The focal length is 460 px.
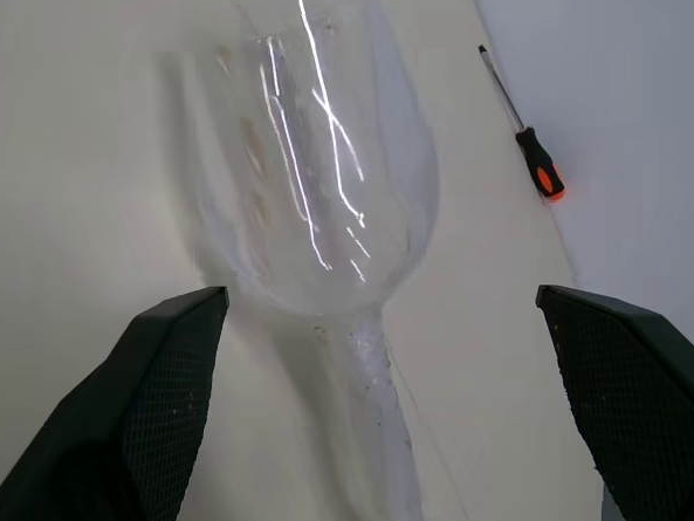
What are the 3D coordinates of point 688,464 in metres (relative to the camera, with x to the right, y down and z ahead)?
(0.045, 0.027, 0.062)

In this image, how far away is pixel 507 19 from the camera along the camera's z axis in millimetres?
510

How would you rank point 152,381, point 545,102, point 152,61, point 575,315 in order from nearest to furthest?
point 152,381
point 575,315
point 152,61
point 545,102

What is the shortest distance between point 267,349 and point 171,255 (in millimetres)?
43

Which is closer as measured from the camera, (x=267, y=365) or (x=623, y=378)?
(x=623, y=378)

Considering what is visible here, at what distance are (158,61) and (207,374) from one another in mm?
112

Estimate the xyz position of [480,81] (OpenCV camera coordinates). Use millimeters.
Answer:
(147, -198, 515)

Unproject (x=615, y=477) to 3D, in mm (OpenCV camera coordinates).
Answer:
(44, 35, 77)

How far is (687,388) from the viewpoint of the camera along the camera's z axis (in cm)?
6.2

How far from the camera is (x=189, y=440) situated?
76 mm

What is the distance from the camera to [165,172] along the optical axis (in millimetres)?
141

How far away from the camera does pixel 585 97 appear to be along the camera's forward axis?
0.51m

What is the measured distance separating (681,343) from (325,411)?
0.392 feet

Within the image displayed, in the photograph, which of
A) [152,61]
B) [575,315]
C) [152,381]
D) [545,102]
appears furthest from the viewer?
[545,102]

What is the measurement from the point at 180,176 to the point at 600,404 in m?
0.13

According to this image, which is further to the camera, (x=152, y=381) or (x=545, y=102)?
(x=545, y=102)

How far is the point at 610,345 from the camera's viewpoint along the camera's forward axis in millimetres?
77

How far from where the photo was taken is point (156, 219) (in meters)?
0.14

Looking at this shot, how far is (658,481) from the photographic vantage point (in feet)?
0.22

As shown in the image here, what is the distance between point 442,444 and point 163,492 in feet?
0.65

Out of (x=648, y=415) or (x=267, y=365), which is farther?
(x=267, y=365)

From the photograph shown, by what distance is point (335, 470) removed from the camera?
165mm
